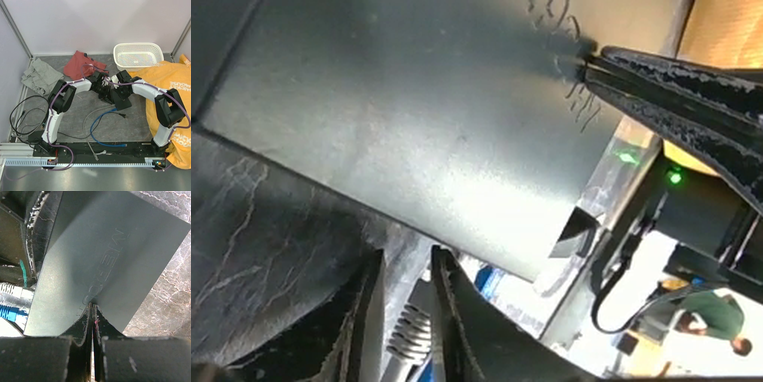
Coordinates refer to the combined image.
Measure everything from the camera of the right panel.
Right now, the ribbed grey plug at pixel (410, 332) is 36mm from the gripper tips.
